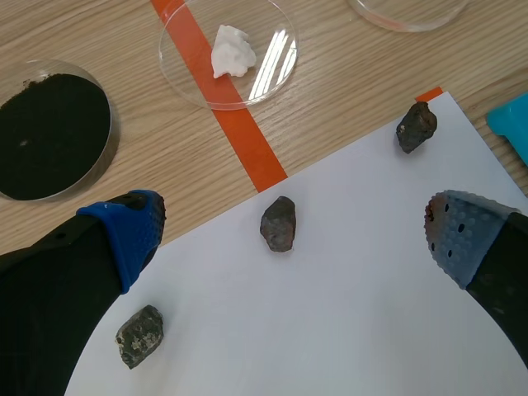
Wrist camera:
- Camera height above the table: 18.5 cm.
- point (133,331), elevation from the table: 2.2 cm.
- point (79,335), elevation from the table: 10.5 cm.
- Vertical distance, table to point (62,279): 11.4 cm.
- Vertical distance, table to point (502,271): 10.4 cm.
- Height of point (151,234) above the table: 8.5 cm.
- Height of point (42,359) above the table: 11.6 cm.
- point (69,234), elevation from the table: 11.1 cm.
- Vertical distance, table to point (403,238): 0.0 cm.
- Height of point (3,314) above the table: 12.6 cm.
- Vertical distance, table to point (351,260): 0.0 cm.
